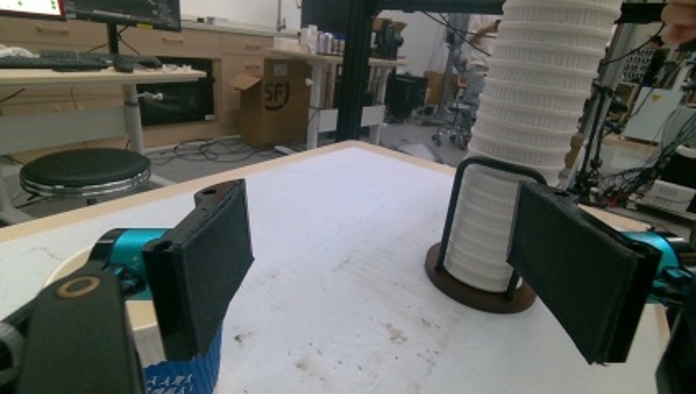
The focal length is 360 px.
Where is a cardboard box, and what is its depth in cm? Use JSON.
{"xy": [274, 100], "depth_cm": 258.7}
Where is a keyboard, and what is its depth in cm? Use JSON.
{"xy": [92, 64], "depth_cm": 131.2}
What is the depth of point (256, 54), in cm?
285.6
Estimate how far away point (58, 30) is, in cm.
188.5
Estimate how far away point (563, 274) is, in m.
0.07
